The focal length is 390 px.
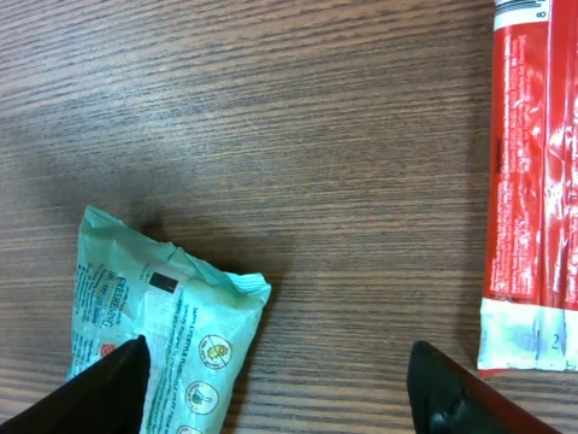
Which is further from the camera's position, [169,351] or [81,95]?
[81,95]

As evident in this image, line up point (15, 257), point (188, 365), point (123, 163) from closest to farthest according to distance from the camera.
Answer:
point (188, 365), point (123, 163), point (15, 257)

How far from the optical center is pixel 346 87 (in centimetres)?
13.9

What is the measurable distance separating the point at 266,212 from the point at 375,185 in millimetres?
42

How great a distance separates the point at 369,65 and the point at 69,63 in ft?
0.425

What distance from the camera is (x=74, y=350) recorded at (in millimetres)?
153

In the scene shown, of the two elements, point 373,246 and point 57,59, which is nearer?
point 373,246

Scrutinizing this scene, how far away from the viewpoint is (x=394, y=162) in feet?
0.451

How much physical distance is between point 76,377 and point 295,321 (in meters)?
0.094

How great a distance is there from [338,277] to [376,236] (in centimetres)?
2.1

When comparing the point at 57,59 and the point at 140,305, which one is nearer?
the point at 140,305

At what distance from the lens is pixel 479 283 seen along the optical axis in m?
0.135

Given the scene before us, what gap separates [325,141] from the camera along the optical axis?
0.143 m

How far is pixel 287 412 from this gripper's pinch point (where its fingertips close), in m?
0.081

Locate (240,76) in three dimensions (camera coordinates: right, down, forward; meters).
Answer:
(-0.019, -0.054, 0.148)

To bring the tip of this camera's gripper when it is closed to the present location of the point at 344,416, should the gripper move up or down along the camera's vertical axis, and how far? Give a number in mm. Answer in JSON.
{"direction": "down", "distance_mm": 44}

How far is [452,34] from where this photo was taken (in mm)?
128

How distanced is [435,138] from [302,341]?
9.1 cm

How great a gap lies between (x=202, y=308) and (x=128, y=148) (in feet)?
0.255

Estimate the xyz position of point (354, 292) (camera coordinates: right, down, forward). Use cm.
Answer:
(2.5, 2.8, 14.7)

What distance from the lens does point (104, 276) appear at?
0.149 m

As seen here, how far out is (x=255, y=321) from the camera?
14.2 centimetres

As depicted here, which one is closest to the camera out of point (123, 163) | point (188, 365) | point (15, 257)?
point (188, 365)

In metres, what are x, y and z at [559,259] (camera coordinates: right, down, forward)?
(0.079, 0.013, 0.115)

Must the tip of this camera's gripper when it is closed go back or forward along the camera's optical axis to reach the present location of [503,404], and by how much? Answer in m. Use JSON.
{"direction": "back", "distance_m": 0.030}

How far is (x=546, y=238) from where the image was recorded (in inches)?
4.59

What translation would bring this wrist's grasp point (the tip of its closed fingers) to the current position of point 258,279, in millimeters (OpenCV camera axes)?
(-8, -12, 49)
